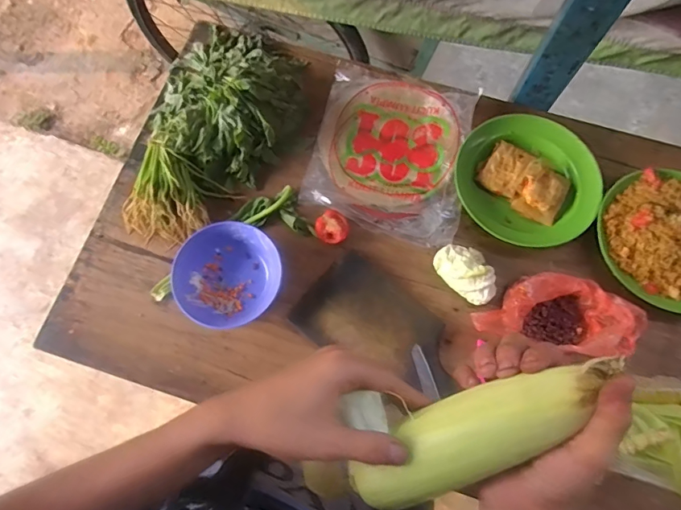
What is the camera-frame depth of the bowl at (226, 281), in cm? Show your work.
Opposite edges: (170, 273), (283, 273)
True size across the line of sight ~ 15.5 cm
Size in the image = 283 - 170 = 113 px
Focal length ~ 450 px
Distance from the camera = focal length * true size / size in the image = 450 * 15.5 / 113 = 61.7 cm
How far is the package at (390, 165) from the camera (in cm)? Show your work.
Opposite edges: (404, 76), (372, 230)
True size across the line of sight ~ 24.5 cm
Size in the image = sqrt((404 - 372)**2 + (230 - 76)**2) = 157 px
Distance from the camera = focal length * true size / size in the image = 450 * 24.5 / 157 = 70.2 cm
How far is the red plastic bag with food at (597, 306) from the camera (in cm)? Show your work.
Opposite edges: (470, 315), (634, 351)
True size across the line of sight ~ 22.4 cm
Size in the image = sqrt((634 - 470)**2 + (351 - 315)**2) = 168 px
Distance from the camera = focal length * true size / size in the image = 450 * 22.4 / 168 = 60.0 cm
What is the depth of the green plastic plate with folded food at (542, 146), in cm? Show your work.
Opposite edges: (454, 180), (603, 180)
True size across the line of sight ~ 22.6 cm
Size in the image = 603 - 454 = 149 px
Distance from the camera = focal length * true size / size in the image = 450 * 22.6 / 149 = 68.3 cm
